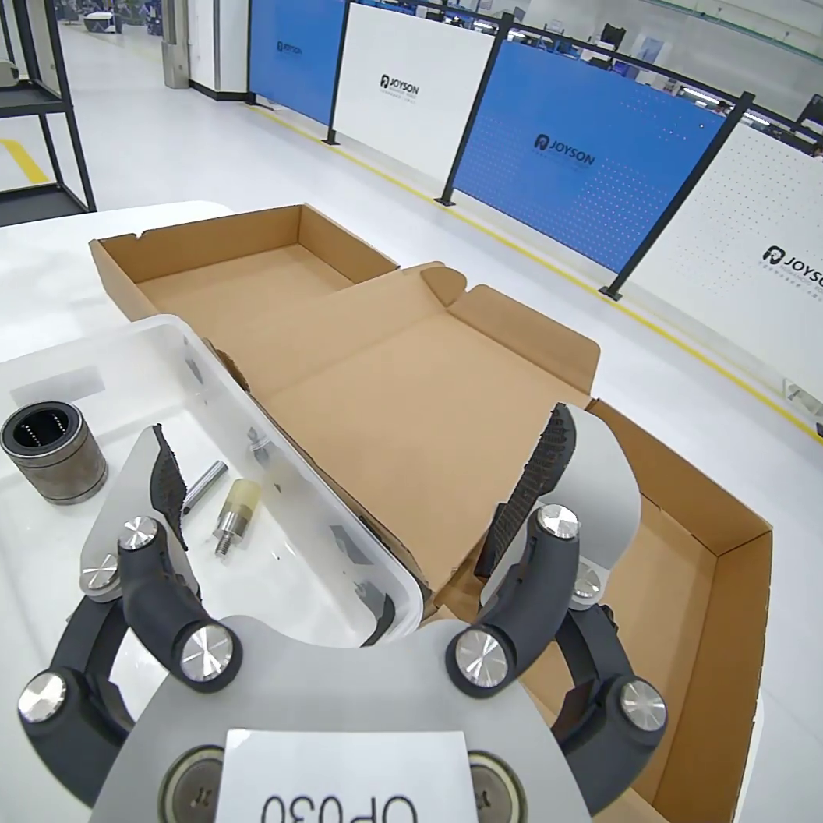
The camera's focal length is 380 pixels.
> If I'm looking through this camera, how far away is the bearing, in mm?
That's 256 mm.
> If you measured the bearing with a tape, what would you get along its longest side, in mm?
I'd put the bearing at 81 mm.
